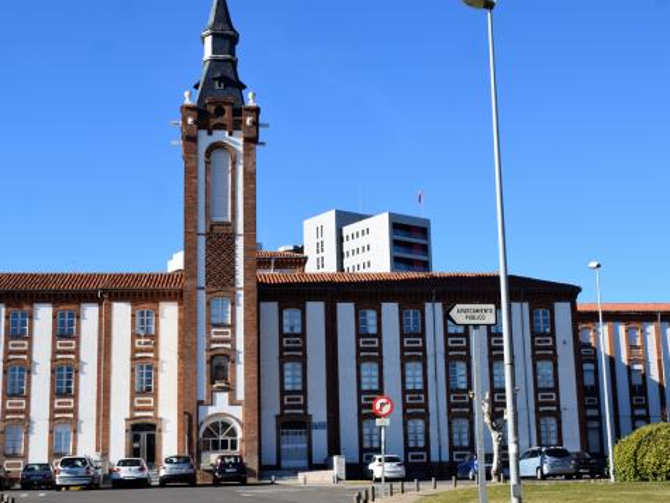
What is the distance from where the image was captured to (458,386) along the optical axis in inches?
2106

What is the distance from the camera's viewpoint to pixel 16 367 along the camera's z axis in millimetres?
50837

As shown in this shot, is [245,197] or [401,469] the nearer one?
[401,469]

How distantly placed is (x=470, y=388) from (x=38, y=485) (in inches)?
927

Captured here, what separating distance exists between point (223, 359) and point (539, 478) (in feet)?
57.0

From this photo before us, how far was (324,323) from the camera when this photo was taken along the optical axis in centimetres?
5314

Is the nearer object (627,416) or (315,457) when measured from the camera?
(315,457)

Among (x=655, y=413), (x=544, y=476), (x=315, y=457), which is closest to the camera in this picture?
(x=544, y=476)

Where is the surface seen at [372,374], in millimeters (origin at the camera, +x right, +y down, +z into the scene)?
(2028, 6669, 52858)

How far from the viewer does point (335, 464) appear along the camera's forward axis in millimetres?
45793

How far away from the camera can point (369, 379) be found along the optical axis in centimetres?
5279

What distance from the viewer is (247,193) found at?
172 ft

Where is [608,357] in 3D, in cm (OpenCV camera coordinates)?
(1746, 674, 6234)

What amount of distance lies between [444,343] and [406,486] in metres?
17.2

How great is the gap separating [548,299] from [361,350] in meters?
11.1

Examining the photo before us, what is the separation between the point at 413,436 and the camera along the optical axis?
5231 cm

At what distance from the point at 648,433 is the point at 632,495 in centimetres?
838

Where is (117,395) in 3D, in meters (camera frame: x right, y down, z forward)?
(-11.43, 7.55, 50.70)

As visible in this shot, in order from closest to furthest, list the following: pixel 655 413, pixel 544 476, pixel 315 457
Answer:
pixel 544 476, pixel 315 457, pixel 655 413

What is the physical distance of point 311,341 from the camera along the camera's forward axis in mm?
52800

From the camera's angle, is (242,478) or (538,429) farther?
(538,429)

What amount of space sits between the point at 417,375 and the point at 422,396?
1185mm

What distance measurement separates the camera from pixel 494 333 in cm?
5453
